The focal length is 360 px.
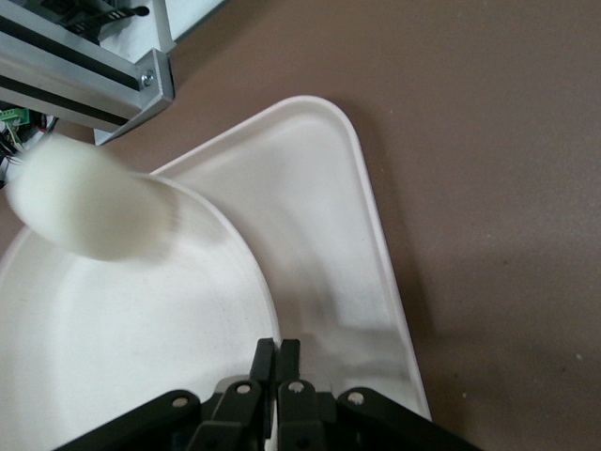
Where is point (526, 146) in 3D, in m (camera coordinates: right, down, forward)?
(0.087, -0.031, 0.140)

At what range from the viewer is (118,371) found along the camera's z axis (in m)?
0.219

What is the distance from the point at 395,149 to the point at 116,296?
181mm

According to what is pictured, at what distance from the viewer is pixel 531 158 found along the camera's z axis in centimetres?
13.9

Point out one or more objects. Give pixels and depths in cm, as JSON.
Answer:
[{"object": "plate", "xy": [142, 329], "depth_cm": 21.5}]

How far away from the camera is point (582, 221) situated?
129 millimetres

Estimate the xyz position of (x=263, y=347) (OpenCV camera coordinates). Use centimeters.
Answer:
(-1.6, 5.0, 15.1)

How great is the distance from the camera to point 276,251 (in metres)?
0.190

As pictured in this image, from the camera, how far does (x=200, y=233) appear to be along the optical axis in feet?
0.647

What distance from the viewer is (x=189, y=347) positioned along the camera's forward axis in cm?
20.5

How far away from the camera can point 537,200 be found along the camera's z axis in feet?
0.448

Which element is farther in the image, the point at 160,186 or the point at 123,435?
the point at 160,186

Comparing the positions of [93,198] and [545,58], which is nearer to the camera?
[545,58]

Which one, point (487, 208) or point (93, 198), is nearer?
point (487, 208)

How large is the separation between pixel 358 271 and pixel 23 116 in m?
0.364

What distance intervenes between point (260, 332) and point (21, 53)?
0.184 meters

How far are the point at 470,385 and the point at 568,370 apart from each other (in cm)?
3.4

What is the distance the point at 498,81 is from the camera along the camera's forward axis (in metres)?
0.147
